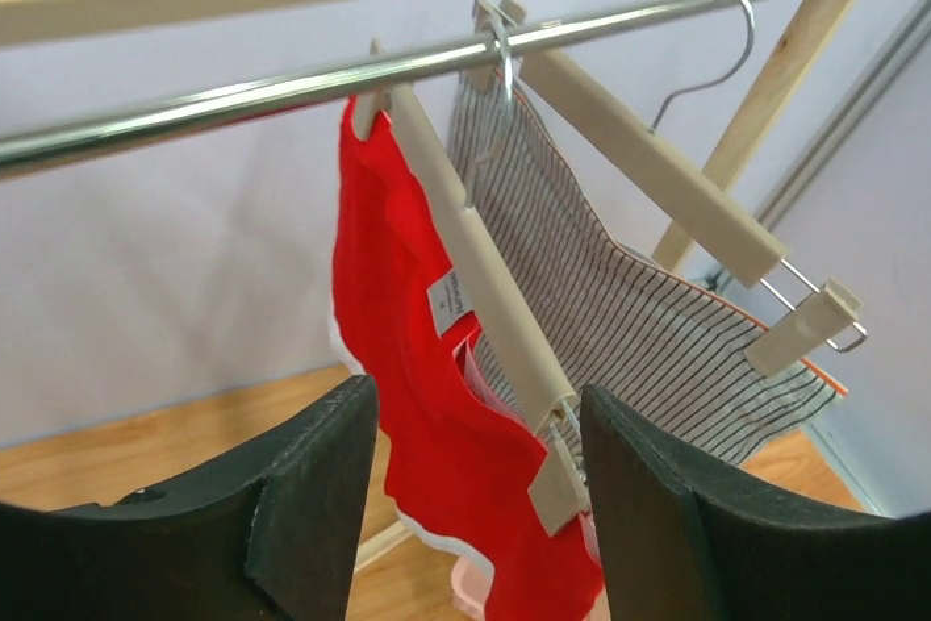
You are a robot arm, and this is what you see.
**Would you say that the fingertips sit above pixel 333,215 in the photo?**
No.

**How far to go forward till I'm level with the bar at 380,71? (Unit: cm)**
Approximately 8.1 cm.

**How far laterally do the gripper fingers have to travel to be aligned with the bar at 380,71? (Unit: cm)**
For the bar at 380,71: 2.8 cm left.

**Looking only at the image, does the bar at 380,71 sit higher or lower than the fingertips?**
The bar at 380,71 is higher in the image.

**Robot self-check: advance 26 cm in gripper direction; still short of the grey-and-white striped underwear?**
no

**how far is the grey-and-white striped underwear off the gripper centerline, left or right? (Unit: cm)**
9.4 cm right, more or less.

